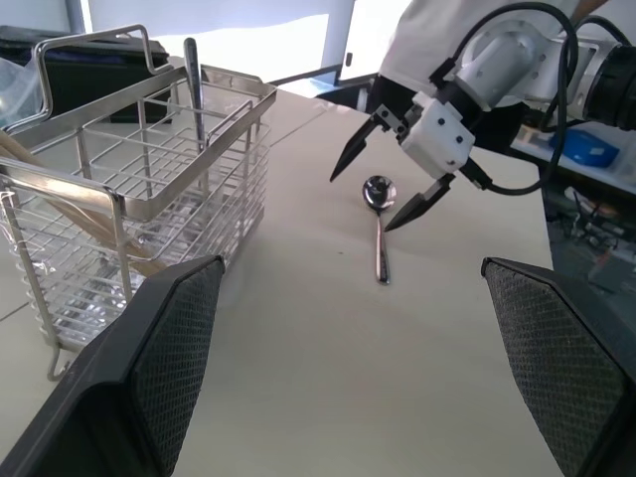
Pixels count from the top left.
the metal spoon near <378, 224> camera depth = 422 mm
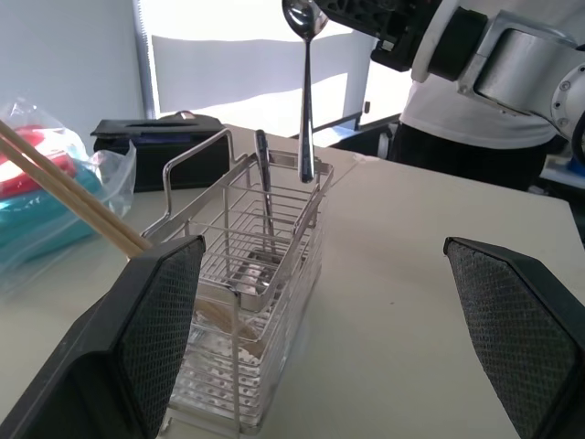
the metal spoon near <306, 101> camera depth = 242 mm
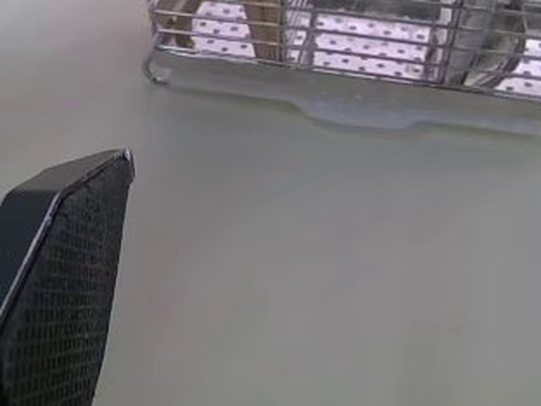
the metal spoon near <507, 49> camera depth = 297 mm
